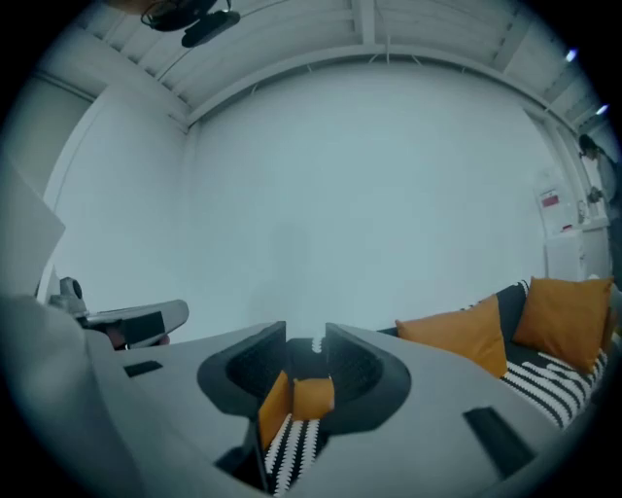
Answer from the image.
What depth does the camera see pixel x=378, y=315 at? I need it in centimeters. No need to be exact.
61
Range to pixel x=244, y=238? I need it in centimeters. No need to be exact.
82
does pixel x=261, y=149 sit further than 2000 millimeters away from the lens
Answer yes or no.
no
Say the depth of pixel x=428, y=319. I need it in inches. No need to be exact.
18
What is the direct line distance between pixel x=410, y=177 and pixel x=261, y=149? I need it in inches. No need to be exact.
38
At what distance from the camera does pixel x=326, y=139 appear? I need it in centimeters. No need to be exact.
78
